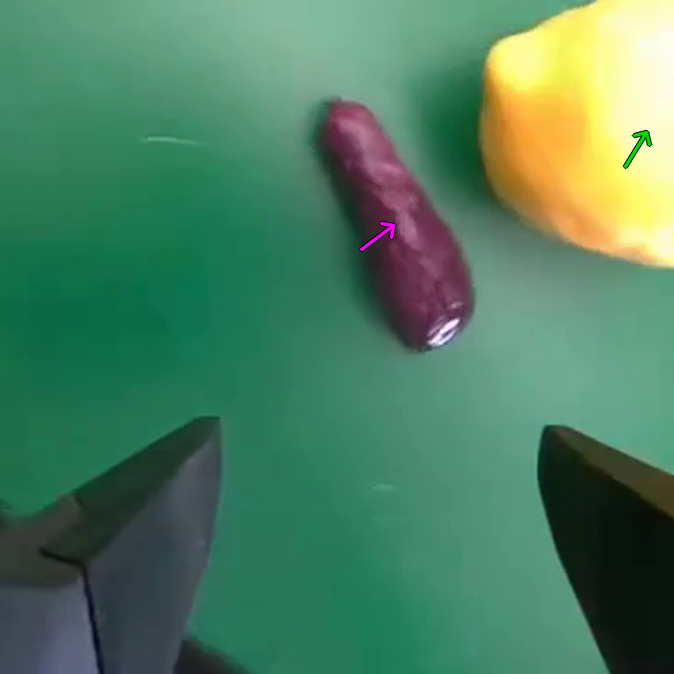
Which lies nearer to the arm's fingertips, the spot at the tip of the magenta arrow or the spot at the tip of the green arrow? The spot at the tip of the magenta arrow.
